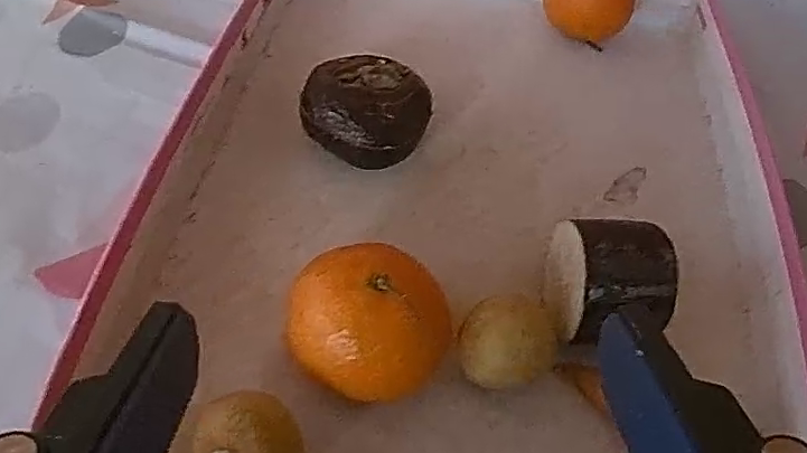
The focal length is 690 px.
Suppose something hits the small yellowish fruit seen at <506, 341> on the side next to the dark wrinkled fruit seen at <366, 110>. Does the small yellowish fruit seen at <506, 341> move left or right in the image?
Right.
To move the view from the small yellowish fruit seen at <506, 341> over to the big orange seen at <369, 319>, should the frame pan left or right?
Left.
